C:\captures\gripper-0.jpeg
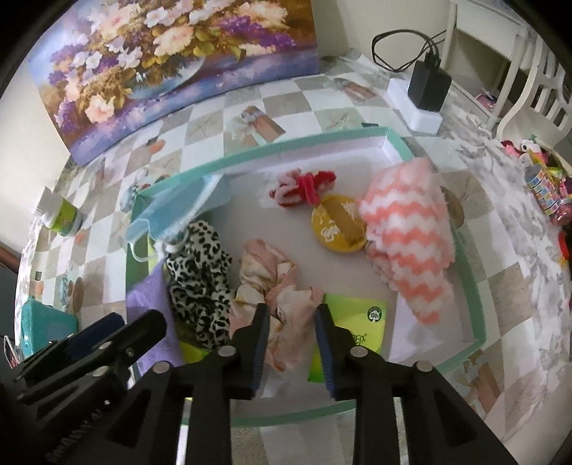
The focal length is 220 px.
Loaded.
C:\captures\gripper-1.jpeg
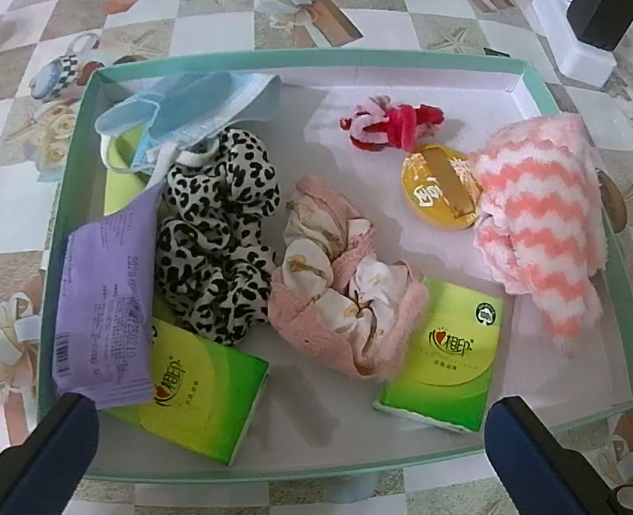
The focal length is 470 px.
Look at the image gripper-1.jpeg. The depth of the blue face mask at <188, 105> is 22 centimetres.
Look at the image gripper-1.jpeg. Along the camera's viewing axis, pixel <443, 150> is 25 centimetres out.
